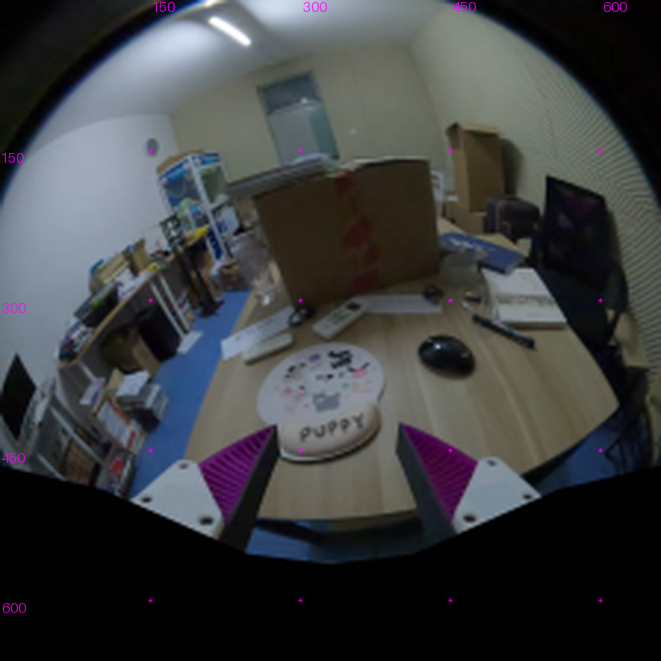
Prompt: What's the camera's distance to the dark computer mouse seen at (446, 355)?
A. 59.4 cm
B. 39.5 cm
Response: B. 39.5 cm

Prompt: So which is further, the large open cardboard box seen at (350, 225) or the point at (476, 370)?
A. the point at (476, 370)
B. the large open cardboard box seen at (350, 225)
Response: B. the large open cardboard box seen at (350, 225)

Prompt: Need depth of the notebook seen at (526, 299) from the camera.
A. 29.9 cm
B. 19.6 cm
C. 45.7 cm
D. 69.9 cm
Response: C. 45.7 cm

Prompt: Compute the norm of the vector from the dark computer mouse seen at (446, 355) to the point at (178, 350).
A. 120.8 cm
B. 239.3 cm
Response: B. 239.3 cm

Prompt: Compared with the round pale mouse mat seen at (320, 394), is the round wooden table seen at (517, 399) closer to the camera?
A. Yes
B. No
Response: A. Yes

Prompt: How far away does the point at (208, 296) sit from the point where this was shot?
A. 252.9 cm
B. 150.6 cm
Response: A. 252.9 cm

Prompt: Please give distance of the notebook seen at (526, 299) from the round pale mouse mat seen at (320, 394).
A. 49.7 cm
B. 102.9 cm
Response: A. 49.7 cm

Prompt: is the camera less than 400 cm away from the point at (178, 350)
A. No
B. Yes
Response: B. Yes

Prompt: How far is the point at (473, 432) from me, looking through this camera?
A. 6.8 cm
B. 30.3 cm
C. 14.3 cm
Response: B. 30.3 cm

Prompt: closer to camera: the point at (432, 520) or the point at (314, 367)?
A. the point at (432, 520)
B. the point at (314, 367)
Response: A. the point at (432, 520)

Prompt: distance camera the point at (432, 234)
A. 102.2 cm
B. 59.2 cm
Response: B. 59.2 cm

